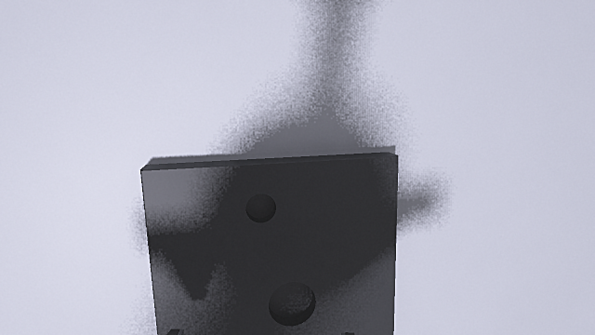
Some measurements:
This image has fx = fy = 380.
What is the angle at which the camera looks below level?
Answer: 75 degrees
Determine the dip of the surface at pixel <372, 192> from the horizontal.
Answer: 0 degrees
